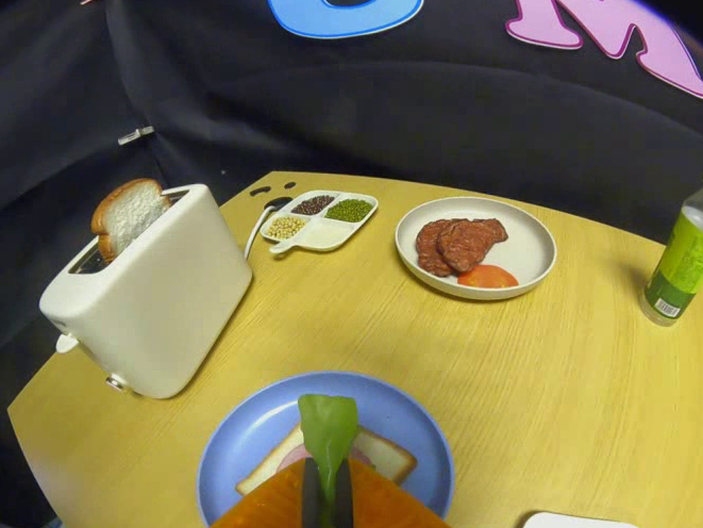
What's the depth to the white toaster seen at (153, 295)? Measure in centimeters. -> 28.2 cm
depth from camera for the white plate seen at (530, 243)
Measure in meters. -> 0.426 m
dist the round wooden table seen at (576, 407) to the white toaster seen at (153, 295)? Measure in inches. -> 15.9 in
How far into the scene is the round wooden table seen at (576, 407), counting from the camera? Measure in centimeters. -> 24.2 cm
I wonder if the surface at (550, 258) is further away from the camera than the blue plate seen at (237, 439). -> Yep
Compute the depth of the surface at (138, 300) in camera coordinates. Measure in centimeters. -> 26.5 cm
